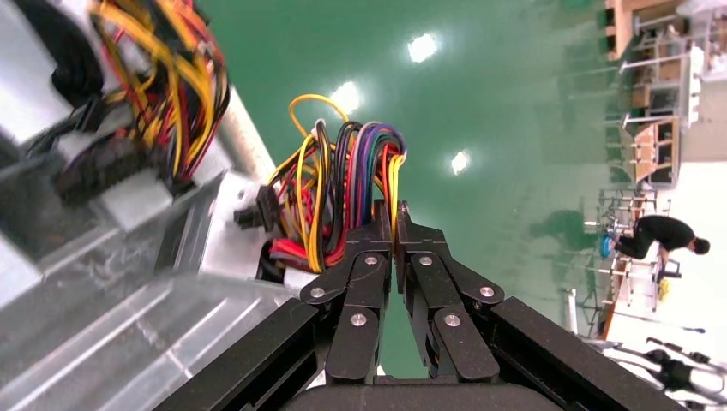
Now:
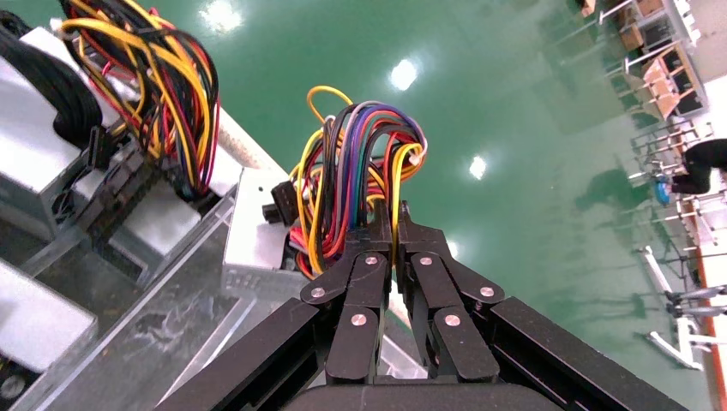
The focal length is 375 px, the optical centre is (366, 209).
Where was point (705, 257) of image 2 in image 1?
[615, 313]
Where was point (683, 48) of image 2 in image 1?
[679, 124]
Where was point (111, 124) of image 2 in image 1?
[111, 91]
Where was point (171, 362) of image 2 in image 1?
[103, 298]
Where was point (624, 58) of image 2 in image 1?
[626, 113]
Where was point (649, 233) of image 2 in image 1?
[580, 277]
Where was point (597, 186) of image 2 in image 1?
[554, 220]
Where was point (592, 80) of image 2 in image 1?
[590, 122]
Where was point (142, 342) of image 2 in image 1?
[81, 273]
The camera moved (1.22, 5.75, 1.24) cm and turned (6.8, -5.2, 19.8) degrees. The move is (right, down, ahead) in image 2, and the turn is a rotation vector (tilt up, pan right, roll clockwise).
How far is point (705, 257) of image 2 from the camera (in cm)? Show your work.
Same point in image 1: (615, 313)
Lens distortion: small
Corrected for the turn = (615, 313) rotated by (-6.8, 5.2, -19.8) degrees = (706, 263)
Parallax in y = 263 - 257 = 6 px, too small to triangulate
Depth: about 398.2 cm
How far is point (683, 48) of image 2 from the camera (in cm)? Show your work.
Same point in image 1: (679, 124)
Lens distortion: small
Corrected for the turn = (679, 124) rotated by (-6.8, 5.2, -19.8) degrees = (684, 54)
Parallax in y = 54 - 48 = 6 px, too small to triangulate
Depth: about 450.0 cm
